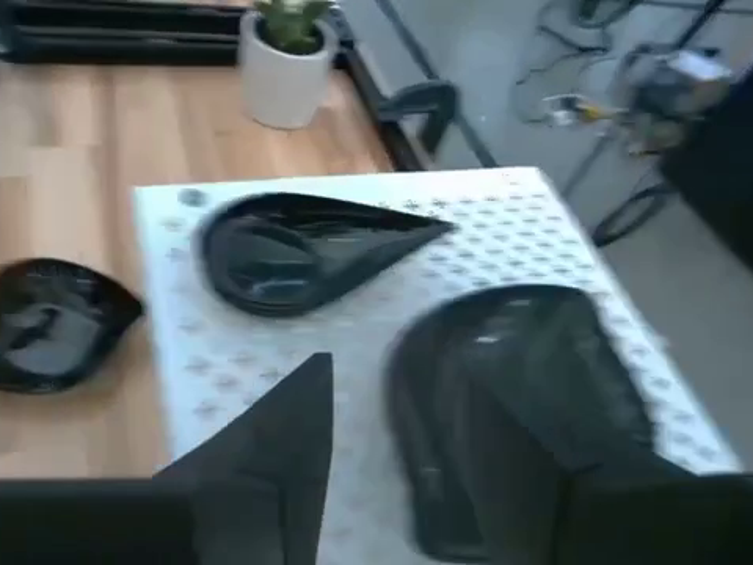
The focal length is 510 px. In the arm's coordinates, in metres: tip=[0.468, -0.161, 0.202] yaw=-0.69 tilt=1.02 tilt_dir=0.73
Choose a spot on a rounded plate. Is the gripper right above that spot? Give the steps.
Rounded plate: pixel (480, 339)
Where the gripper would land: (273, 550)
Gap right in the picture ≈ 0.049 m
Gap up in the picture ≈ 0.042 m
Picture right, in the arm's axes = (cos(yaw), sin(yaw)) = (cos(-0.69), sin(-0.69)) = (0.771, -0.637)
Picture up, in the arm's axes = (-sin(yaw), cos(yaw)) = (0.637, 0.771)
Move = gap right × picture right + gap up × picture up = 0.049 × (0.771, -0.637) + 0.042 × (0.637, 0.771) = (0.065, 0.001) m
Goal = tip + move = (0.468, -0.161) + (0.065, 0.001) = (0.533, -0.160) m
Distance to move = √(0.065² + 0.001²) = 0.065 m
Lined up (within 0.02 m)? 0.065 ≥ 0.02, so no
